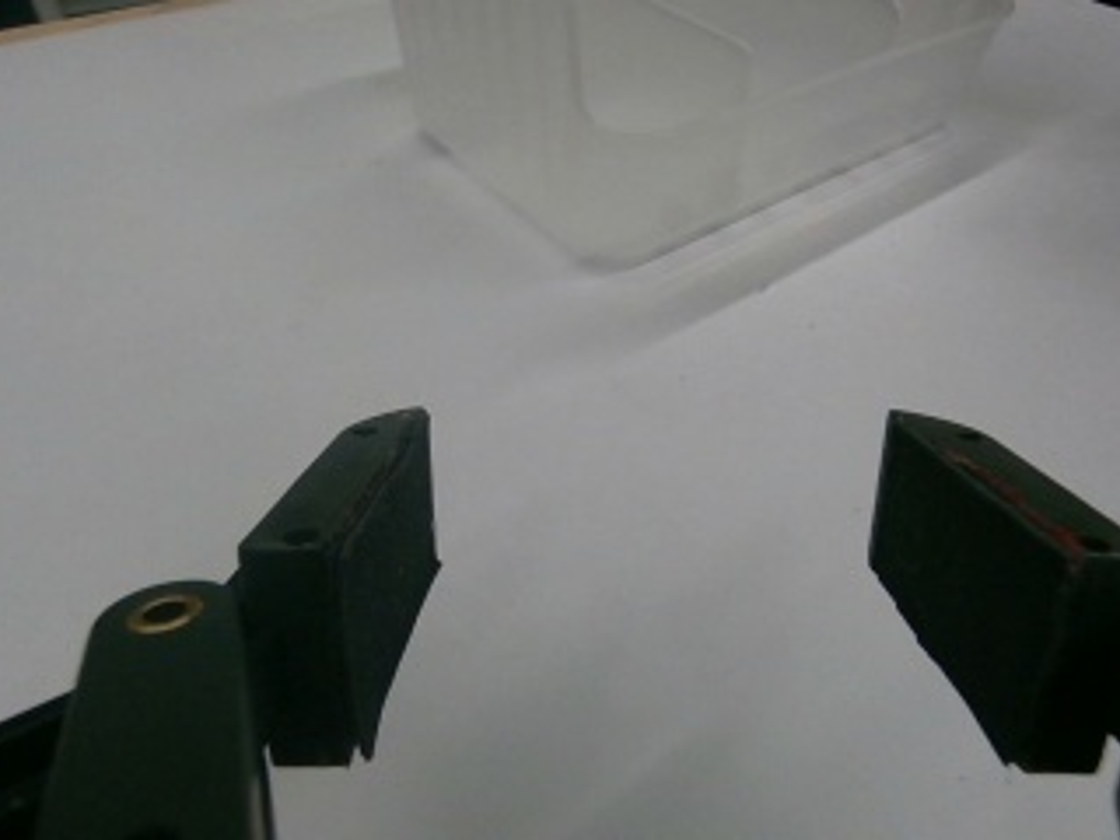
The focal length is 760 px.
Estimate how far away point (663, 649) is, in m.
0.167
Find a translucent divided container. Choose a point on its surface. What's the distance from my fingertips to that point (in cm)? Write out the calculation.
Where the fingertips would meet: pixel (646, 471), depth ~ 11.4 cm
Translucent divided container: pixel (551, 96), depth ~ 21.4 cm
Ahead = object depth - fingertip depth = 21.4 - 11.4 = 10.0 cm
Right of the fingertips ~ -1.8 cm
Down from the fingertips ~ -9.9 cm
Distance = sqrt(ahead**2 + right**2 + down**2) = sqrt(10.0**2 + (-1.8)**2 + (-9.9)**2) = 14.2 cm
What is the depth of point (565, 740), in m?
0.152
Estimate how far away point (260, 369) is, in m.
0.215
